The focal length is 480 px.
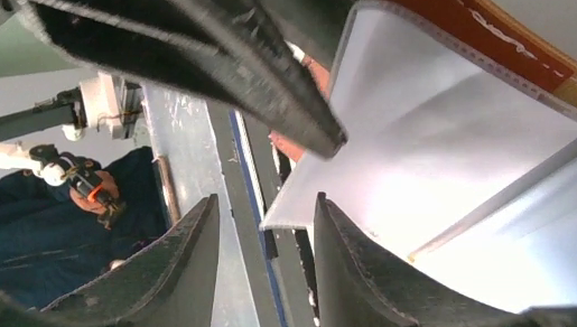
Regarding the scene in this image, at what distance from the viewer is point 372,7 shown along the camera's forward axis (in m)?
0.106

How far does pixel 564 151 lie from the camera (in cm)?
11.7

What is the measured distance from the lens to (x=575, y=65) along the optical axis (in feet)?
0.344

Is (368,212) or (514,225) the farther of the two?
(368,212)

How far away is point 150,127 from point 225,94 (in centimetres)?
66.8

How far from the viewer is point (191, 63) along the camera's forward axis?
12.2cm

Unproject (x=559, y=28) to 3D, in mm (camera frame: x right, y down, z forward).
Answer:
(64, -32, 116)

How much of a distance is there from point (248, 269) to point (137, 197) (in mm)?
700

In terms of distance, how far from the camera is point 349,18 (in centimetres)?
10.9

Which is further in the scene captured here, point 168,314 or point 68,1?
point 68,1

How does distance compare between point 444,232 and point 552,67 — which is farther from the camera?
point 444,232

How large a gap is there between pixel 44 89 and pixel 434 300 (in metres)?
2.129

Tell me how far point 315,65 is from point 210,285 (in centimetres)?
6.7

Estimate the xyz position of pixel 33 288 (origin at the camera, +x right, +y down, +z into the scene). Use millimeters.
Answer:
(-524, 256, 970)

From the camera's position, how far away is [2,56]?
1.768 metres

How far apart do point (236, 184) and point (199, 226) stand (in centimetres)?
26.2

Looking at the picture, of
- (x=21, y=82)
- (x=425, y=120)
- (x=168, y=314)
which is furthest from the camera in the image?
(x=21, y=82)

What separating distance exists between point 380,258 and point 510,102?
4.9cm

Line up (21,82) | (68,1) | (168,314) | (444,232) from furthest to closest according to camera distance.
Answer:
(21,82)
(444,232)
(68,1)
(168,314)

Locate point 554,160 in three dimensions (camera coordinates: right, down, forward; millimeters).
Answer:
(65, -1, 120)

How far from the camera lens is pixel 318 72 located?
0.454ft

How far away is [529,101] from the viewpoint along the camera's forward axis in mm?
111

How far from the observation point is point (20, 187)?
1.065 metres
